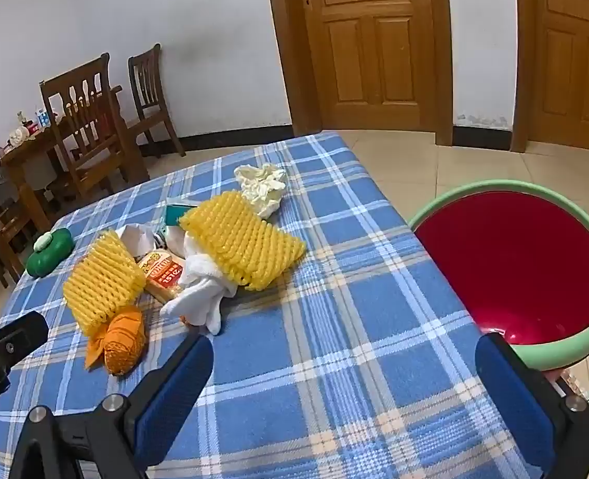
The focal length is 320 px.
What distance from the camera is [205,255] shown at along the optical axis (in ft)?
0.73

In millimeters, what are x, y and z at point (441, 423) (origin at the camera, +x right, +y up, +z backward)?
(74, -98, -135)

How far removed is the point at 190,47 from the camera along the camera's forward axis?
6.089 ft

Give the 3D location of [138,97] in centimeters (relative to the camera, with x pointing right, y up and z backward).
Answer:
(-131.5, 114.1, -220.3)

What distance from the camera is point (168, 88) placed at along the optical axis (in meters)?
2.13

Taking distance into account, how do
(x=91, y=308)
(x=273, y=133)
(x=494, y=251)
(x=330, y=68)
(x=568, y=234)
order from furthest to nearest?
1. (x=273, y=133)
2. (x=330, y=68)
3. (x=494, y=251)
4. (x=568, y=234)
5. (x=91, y=308)

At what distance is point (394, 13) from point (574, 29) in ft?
3.66

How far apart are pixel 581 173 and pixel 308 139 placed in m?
1.68

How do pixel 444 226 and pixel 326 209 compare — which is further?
pixel 444 226

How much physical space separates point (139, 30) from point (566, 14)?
2.90m

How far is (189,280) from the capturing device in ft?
0.74

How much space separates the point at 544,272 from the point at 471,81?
4.864 ft

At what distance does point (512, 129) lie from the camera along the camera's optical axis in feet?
4.58

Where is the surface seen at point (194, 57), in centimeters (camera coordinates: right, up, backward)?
(-74.4, 125.9, -190.0)

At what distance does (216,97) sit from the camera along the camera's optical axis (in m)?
2.06

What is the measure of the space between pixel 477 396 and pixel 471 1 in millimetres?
1750

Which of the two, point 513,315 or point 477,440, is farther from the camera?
point 513,315

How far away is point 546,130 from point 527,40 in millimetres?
653

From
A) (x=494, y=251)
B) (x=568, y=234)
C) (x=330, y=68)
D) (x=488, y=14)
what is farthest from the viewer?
(x=330, y=68)

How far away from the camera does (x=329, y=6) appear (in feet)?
5.14

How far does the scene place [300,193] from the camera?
35.8cm

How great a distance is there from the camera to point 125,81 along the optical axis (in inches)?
87.11
